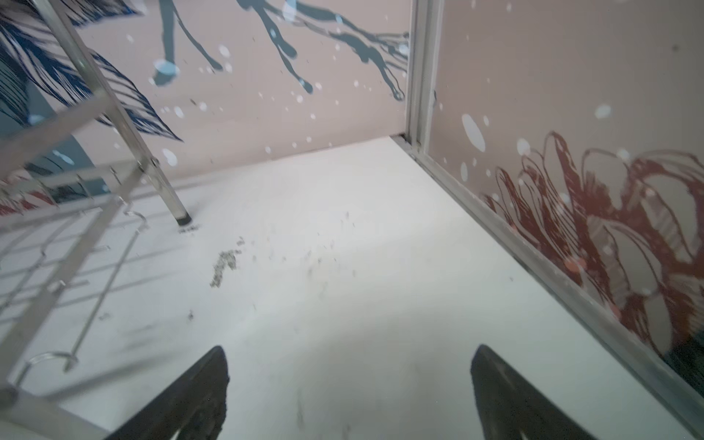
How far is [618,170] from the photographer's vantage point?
20.9cm

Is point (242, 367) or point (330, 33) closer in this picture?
point (242, 367)

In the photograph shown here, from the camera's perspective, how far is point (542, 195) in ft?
0.927

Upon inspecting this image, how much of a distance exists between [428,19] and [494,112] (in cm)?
19.4

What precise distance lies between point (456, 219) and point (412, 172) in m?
0.112

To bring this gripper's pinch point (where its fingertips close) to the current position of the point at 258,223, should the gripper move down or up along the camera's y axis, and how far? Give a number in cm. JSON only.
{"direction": "up", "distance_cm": 4.2}

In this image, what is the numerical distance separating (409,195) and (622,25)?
0.730 ft

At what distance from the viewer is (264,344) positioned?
0.201 meters

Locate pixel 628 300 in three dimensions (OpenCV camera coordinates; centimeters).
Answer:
(25.2, 7.1, 22.4)

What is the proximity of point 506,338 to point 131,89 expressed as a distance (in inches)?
22.00

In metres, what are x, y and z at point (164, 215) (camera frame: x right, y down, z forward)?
(-0.259, -0.001, 0.342)

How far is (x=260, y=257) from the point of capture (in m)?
0.271

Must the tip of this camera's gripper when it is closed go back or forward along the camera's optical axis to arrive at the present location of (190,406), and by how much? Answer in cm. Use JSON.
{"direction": "back", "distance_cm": 2.2}

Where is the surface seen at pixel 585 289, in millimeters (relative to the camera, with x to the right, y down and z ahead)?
(247, 72, 261)

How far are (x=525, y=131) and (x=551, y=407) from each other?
0.299m

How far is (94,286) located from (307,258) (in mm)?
223

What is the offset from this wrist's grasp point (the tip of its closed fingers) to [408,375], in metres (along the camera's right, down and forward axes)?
(0.042, 0.056, 0.082)

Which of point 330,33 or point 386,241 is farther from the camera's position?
point 330,33

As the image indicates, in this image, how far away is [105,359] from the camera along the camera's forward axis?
201 millimetres

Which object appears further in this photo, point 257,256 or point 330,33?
point 330,33

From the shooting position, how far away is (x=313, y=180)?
14.99 inches

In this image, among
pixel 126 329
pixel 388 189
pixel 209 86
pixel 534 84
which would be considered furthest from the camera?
pixel 209 86

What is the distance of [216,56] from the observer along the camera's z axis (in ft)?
1.245

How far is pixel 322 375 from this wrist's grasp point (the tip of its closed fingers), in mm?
106

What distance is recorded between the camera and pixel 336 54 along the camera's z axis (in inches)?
16.36

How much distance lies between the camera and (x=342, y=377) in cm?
17.9

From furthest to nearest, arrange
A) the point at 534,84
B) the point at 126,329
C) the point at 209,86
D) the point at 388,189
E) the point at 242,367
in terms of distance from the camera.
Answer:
the point at 209,86 → the point at 388,189 → the point at 534,84 → the point at 126,329 → the point at 242,367
